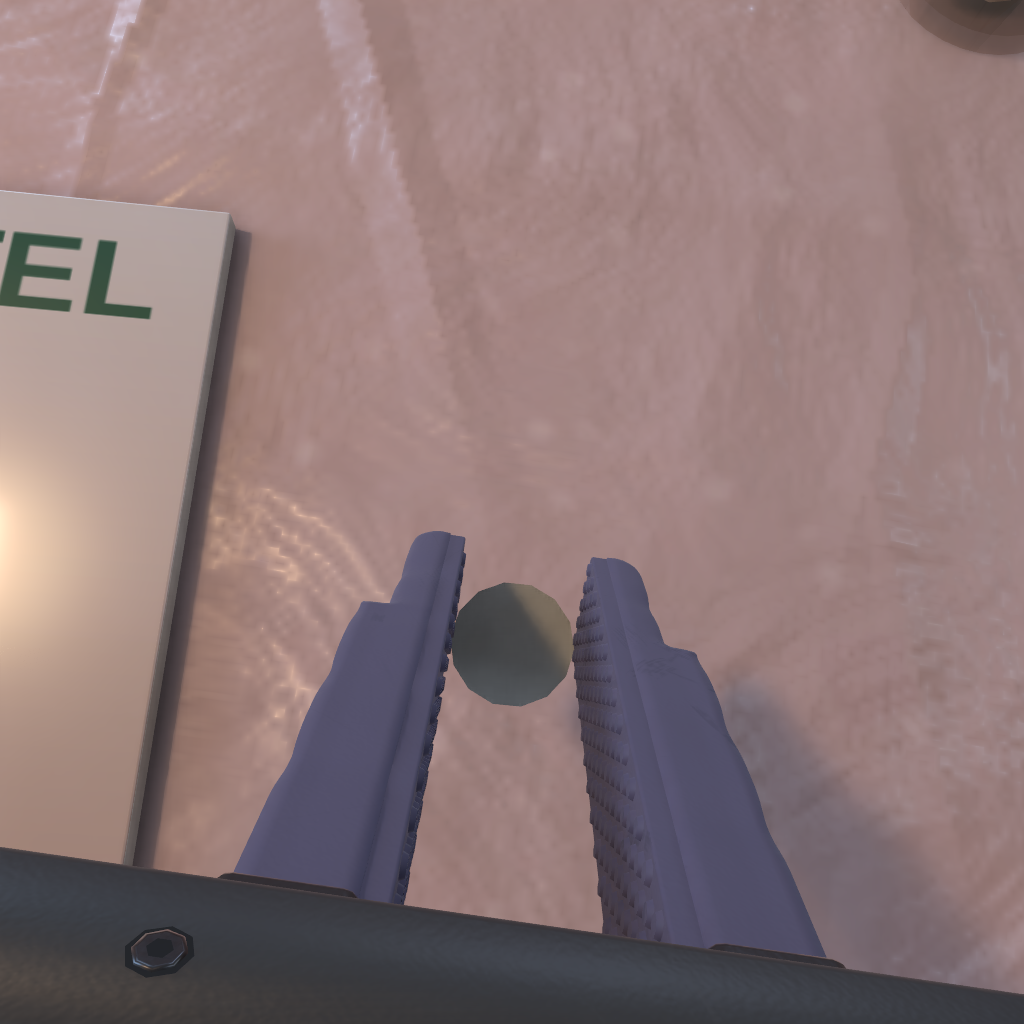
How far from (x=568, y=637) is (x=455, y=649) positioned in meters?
0.03

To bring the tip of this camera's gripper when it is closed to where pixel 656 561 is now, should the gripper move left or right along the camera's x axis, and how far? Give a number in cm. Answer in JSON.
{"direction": "right", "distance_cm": 4.3}

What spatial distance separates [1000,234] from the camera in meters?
0.33

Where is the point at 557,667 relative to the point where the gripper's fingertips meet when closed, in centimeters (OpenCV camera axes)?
(0.8, 1.6, -0.1)

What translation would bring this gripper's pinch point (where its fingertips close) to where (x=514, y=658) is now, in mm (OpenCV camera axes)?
(-1, 14, 0)

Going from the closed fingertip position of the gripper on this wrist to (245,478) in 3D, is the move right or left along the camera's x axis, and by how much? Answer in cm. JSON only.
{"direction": "left", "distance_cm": 8.4}

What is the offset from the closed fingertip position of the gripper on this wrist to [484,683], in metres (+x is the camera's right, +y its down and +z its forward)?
(-0.008, 0.019, -0.003)

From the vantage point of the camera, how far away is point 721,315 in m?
0.31

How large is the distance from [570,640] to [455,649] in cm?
2.6

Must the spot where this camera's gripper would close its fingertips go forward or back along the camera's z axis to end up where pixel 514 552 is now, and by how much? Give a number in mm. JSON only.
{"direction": "forward", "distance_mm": 76}

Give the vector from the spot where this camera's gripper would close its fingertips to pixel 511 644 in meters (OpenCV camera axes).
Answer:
(-0.002, 0.011, 0.000)

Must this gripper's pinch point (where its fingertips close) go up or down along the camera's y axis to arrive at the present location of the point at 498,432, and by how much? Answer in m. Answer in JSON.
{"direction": "up", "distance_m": 0.044}

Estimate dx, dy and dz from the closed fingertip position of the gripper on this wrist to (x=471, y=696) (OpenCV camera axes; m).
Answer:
(-0.014, 0.036, 0.064)

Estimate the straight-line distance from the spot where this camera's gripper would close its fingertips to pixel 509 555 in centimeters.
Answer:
7.6

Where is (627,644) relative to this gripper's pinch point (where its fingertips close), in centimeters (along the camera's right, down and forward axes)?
(1.8, 0.4, -4.7)

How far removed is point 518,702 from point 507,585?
2.6 cm

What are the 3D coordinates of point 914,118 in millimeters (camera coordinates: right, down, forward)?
(148, -144, 337)

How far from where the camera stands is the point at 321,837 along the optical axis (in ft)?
0.32

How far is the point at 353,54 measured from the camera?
1.064 ft

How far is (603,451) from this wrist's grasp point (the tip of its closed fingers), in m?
0.10
